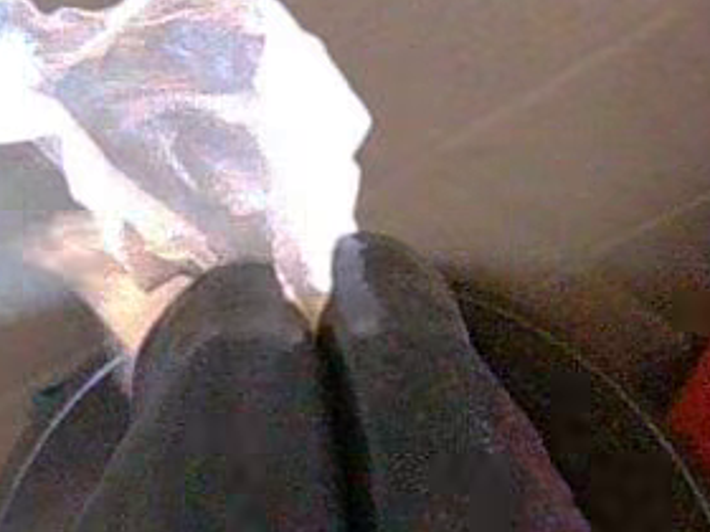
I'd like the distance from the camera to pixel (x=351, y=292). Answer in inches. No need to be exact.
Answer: 3 inches.
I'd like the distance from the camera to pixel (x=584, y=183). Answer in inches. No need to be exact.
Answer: 15 inches.
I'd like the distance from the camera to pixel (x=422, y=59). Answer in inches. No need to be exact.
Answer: 12 inches.
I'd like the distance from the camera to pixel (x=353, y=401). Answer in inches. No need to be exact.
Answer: 3 inches.
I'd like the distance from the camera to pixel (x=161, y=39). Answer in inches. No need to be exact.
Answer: 4 inches.
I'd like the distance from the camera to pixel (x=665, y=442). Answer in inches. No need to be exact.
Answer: 15 inches.
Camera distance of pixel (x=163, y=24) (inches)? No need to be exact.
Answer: 4 inches.
